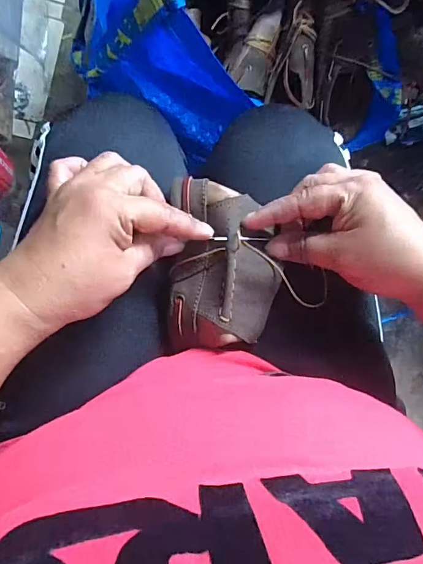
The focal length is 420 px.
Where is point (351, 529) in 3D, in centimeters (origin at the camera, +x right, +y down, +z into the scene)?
(4.9, 8.7, 14.9)

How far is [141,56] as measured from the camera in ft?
1.681

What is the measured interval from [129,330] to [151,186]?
11.2 centimetres

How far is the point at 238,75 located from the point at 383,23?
197 millimetres

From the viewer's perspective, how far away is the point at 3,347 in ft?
0.746

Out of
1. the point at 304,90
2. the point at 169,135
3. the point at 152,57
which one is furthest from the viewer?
the point at 304,90

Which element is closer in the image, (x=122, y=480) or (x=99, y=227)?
(x=122, y=480)

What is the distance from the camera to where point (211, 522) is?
0.160 metres

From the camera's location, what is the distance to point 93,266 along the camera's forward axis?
0.792 ft

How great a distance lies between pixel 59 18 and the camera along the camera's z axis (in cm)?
77.0

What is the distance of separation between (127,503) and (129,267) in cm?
13.7

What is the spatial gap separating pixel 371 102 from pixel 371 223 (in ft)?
1.439

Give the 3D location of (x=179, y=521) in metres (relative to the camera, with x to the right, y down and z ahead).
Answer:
(-0.012, 0.090, 0.159)

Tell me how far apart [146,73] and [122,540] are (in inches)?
20.36

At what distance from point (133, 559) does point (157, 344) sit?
19.2 centimetres

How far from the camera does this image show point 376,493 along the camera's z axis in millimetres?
168

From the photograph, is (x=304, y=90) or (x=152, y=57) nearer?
(x=152, y=57)

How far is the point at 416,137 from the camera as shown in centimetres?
77.0

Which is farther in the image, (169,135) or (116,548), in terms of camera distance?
(169,135)

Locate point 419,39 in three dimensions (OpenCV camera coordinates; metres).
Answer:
(0.270, -0.315, 0.551)

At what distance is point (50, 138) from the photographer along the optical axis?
34.1 centimetres

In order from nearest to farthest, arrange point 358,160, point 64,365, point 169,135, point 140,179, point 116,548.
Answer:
point 116,548
point 140,179
point 64,365
point 169,135
point 358,160

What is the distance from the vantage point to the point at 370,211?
10.56 inches
